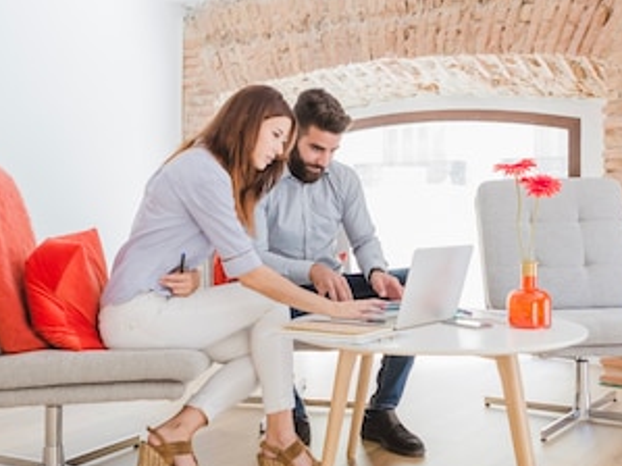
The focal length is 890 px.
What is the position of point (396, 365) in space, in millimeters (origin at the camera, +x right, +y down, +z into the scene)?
(296, 458, 3126)

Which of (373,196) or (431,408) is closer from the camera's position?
(431,408)

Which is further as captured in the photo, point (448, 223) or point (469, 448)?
point (448, 223)

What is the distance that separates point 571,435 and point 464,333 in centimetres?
114

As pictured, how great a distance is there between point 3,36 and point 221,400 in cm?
317

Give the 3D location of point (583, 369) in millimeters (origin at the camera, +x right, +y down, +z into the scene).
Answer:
(1034, 516, 3425)

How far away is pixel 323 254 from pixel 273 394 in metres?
0.84

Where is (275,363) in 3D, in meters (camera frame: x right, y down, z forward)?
(-0.10, 0.36, 2.50)

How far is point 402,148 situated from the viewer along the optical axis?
618 cm

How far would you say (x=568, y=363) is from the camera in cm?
473

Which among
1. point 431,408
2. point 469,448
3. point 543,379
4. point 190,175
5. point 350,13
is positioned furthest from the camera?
point 350,13

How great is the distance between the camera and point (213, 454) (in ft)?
9.62

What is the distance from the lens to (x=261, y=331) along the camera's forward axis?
2497mm

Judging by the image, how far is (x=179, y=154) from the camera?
250 centimetres

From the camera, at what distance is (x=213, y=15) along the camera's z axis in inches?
233

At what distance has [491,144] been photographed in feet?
19.2

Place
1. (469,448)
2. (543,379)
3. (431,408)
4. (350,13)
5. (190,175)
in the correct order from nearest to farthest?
(190,175) → (469,448) → (431,408) → (543,379) → (350,13)

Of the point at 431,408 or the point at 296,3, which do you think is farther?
the point at 296,3

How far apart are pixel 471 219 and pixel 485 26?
157 cm

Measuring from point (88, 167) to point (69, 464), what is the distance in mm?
2971

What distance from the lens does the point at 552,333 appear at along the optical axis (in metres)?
2.35

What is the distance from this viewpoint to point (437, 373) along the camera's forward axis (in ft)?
14.4

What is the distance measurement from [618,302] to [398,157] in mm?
2862
